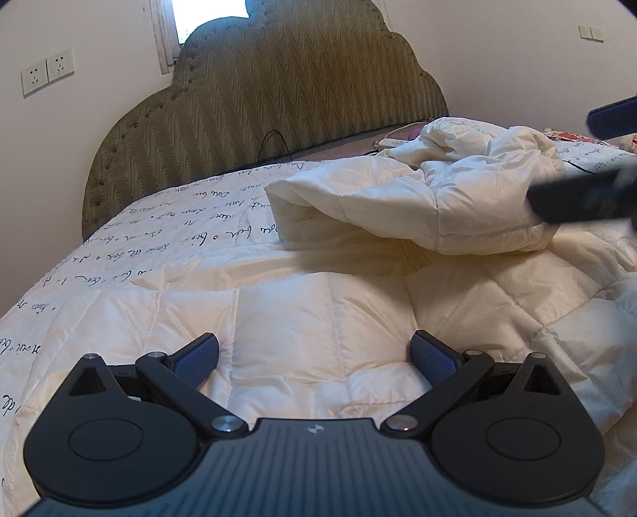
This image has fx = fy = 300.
1. Tell me the distance from the viewpoint to the bed at (x=167, y=235). No need to be exact.
It's about 37 cm away.
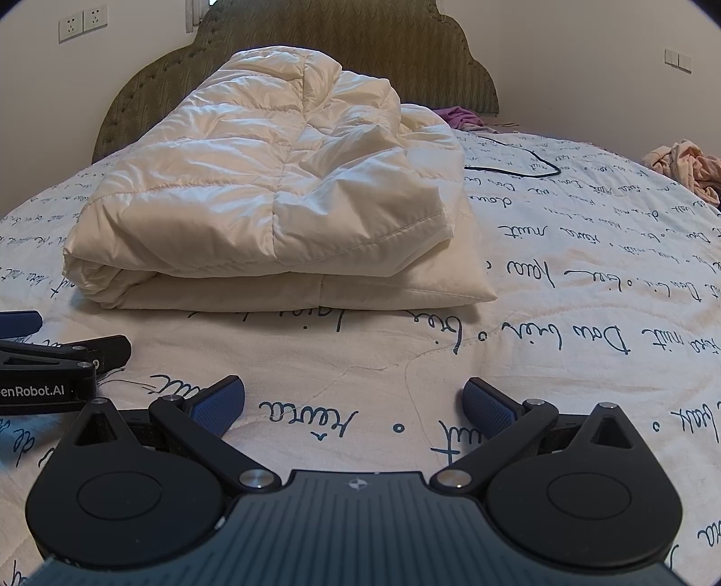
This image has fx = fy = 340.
2. Tell me the distance from the viewpoint to the spot at (x=297, y=209). No need to be exact.
It's about 13 cm away.
